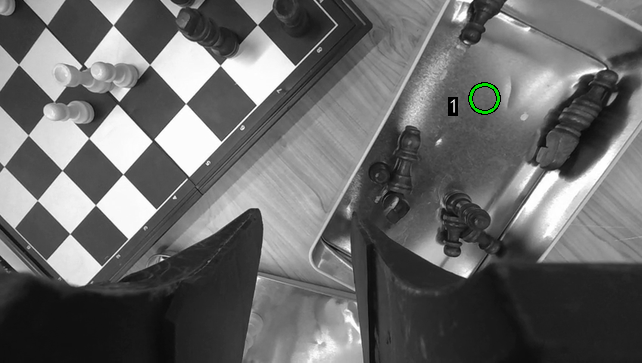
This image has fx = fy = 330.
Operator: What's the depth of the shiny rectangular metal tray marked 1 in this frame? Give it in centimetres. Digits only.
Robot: 21.0
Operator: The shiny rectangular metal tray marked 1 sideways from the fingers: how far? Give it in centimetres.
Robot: 11.4 to the right
